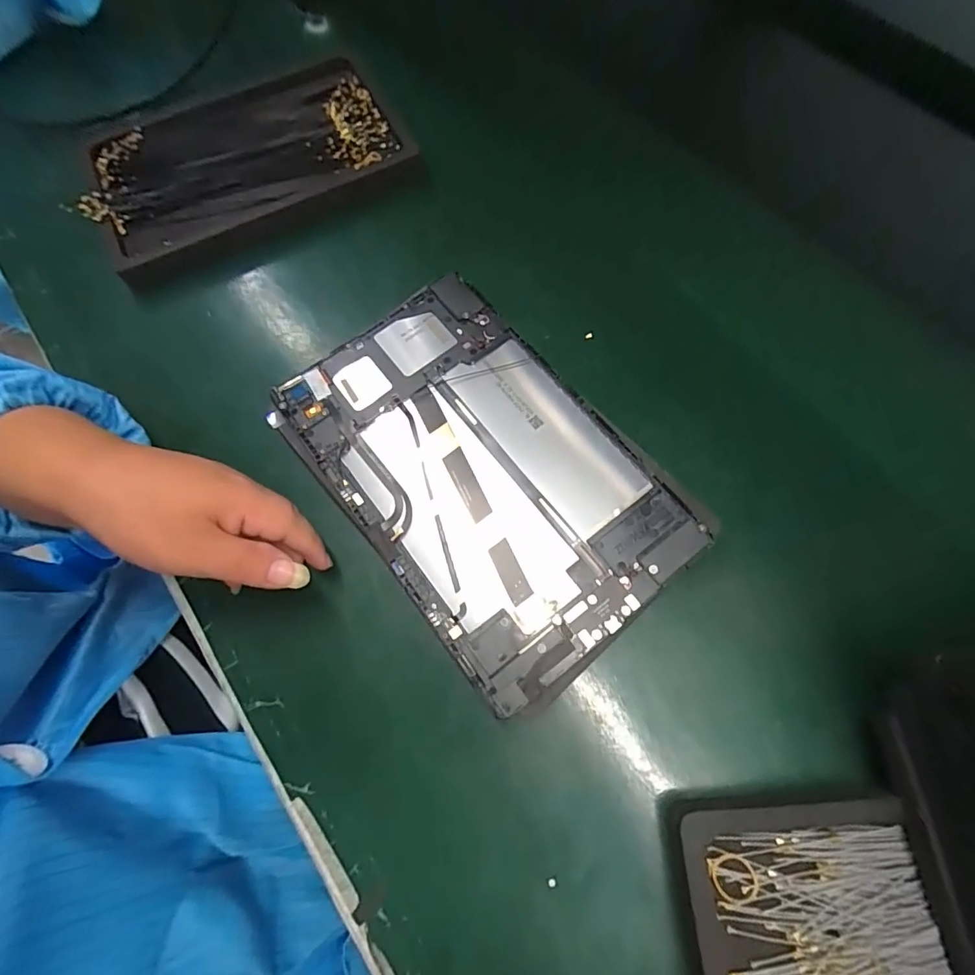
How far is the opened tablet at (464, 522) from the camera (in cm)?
29.4
